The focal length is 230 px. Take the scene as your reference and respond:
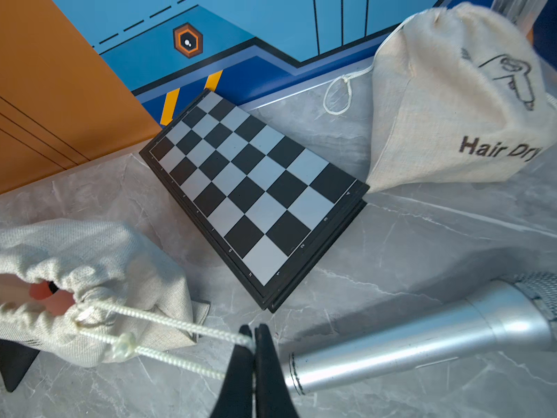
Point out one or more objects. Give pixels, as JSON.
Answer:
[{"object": "pale pink hair dryer", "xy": [50, 296]}]

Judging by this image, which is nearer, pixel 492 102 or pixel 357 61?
pixel 492 102

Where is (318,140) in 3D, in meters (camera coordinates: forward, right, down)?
(0.340, 0.054, -0.092)

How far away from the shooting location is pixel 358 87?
1.188 ft

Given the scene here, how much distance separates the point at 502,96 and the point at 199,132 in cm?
33.8

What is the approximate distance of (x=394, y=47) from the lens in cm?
30.4

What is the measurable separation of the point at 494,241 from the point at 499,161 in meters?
0.07

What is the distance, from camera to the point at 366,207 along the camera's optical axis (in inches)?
11.16

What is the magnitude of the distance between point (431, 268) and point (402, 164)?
0.10 metres

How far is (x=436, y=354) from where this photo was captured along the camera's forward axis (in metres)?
0.19

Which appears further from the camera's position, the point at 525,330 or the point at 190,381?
the point at 190,381

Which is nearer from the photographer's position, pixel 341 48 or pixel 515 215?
pixel 515 215

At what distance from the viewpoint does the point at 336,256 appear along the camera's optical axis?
0.27 m

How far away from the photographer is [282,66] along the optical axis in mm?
396

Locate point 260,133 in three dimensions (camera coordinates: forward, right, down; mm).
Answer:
(321, -26, -98)

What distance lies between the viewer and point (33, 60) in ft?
1.03

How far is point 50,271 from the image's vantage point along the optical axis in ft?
0.44

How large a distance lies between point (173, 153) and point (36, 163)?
0.41m
